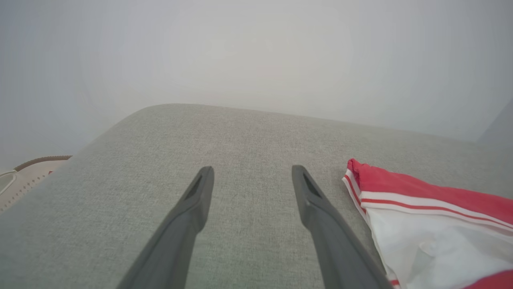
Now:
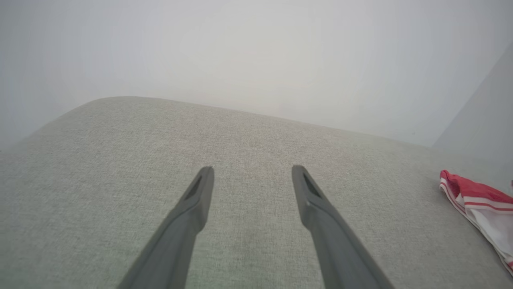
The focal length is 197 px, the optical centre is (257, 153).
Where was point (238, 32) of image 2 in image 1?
[269, 35]
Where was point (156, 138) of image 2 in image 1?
[205, 142]
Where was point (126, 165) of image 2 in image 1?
[182, 167]
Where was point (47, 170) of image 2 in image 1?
[116, 172]
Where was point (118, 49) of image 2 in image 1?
[158, 61]
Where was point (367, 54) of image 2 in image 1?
[404, 47]
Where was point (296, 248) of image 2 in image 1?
hidden
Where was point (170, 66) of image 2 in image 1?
[205, 72]
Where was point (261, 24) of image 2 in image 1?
[292, 26]
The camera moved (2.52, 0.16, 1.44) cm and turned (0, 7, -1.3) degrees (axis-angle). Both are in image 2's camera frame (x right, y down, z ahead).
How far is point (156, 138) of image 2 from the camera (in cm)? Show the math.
Same point in image 1: (205, 142)
Lens distortion: small
Corrected for the turn = (205, 142) rotated by (0, -7, 1.3) degrees = (179, 140)
Disparity in x = 179 - 156 = 23 px
Pixels from centre = 179 - 257 = -78 px
Depth = (focal length · move right - pixels from centre · move ahead) / disparity = (197 · 2.52 - (-78) · 1.44) / 23 = (496.44 - (-112.32)) / 23 = 608.76 / 23 = 26.5 cm
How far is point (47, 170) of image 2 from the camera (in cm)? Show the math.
Same point in image 1: (116, 172)
Lens distortion: too large to triangulate
Estimated depth ≈ 20.1 cm
